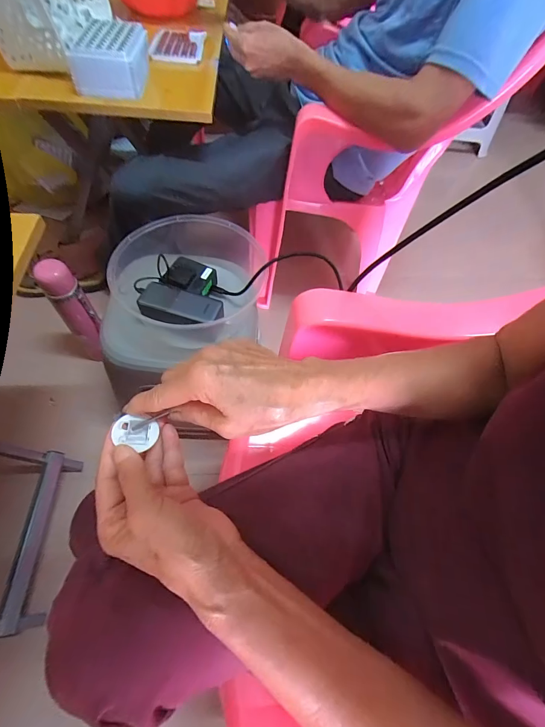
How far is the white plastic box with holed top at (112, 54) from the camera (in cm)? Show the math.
Edges: (67, 59), (148, 59)
Actual size ~ 12.9 cm
Size in the image = 148 - 67 = 81 px
Focal length ~ 340 px
Distance from the camera = focal length * actual size / size in the image = 340 * 12.9 / 81 = 54.1 cm
